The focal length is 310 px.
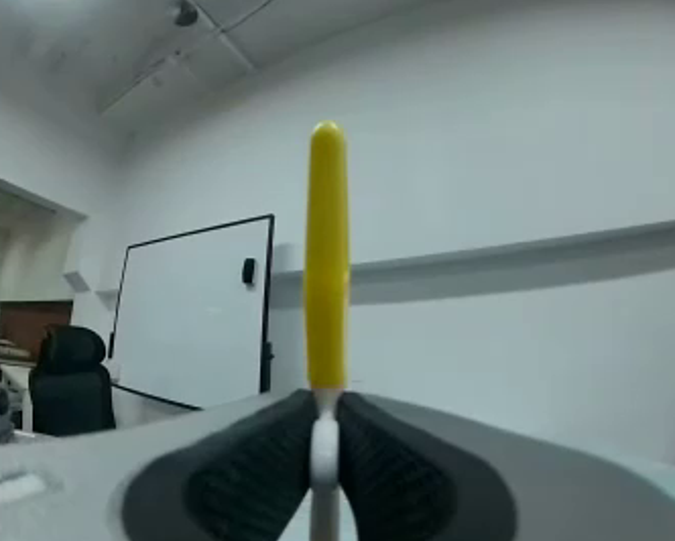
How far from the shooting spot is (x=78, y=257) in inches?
96.54

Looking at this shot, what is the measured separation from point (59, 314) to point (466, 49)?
16.208 feet

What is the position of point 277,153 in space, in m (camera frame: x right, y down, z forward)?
(-0.396, -0.769, 1.918)

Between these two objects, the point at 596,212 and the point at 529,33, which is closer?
the point at 596,212

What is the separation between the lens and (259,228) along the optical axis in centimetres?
158.7

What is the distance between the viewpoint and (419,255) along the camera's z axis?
4.585 feet

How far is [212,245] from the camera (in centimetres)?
170.3

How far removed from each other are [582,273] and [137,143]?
4.010 metres

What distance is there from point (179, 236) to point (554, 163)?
7.031ft

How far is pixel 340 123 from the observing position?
1769mm

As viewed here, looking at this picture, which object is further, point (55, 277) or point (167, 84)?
point (55, 277)

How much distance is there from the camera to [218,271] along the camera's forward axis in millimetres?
1633

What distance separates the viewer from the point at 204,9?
1793 millimetres

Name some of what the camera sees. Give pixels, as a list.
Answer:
- brush (324, 257)

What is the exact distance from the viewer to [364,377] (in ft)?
5.056

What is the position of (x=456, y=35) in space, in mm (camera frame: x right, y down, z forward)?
(779, -1487, 1585)

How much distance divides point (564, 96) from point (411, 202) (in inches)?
39.82

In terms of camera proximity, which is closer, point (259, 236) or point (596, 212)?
point (596, 212)
